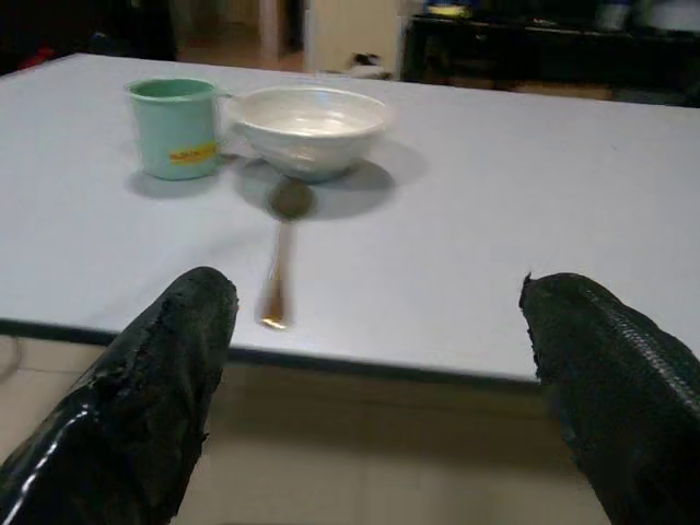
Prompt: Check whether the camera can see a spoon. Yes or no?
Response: yes

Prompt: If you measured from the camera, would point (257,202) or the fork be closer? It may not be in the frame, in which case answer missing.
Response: missing

